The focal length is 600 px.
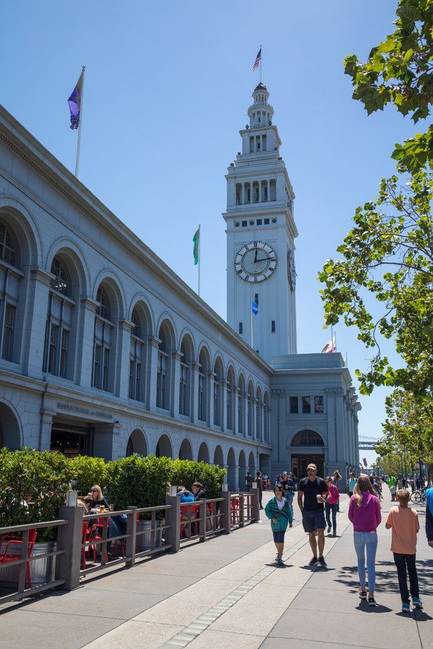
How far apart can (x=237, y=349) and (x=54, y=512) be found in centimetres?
4188

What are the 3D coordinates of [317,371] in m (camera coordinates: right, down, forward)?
(11.21, 5.24, 66.62)

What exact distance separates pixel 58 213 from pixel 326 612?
18646 mm

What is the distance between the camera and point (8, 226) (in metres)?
21.2

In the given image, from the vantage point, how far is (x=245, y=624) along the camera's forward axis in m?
8.05

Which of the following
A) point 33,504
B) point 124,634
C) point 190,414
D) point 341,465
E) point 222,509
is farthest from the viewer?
point 341,465

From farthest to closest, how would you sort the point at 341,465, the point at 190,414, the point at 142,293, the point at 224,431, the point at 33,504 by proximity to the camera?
the point at 341,465
the point at 224,431
the point at 190,414
the point at 142,293
the point at 33,504

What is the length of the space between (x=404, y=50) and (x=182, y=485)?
14343 millimetres

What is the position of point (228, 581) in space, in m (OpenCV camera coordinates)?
(0.23, 4.74, 11.04)

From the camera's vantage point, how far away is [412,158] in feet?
31.1

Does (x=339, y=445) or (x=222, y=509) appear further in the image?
(x=339, y=445)

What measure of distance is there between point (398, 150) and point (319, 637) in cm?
700

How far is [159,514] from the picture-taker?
15.2 m

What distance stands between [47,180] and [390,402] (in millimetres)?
21502

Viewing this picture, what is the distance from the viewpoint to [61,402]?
22547 mm

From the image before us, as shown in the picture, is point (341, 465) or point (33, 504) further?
point (341, 465)

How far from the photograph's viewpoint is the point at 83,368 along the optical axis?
81.2 feet

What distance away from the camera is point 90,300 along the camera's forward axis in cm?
2512

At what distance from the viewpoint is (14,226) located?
833 inches

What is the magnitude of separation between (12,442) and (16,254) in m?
6.63

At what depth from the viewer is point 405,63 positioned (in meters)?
8.83

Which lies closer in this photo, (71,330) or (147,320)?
(71,330)

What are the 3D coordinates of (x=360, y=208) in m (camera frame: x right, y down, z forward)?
(4.13, -3.32, 17.14)
